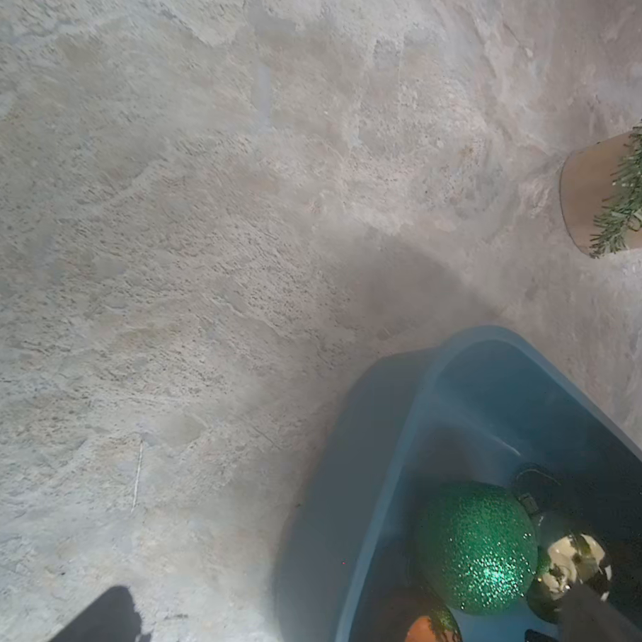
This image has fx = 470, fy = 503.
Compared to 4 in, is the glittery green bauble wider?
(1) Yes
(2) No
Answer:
2
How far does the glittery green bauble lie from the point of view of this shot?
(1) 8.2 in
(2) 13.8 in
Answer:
1
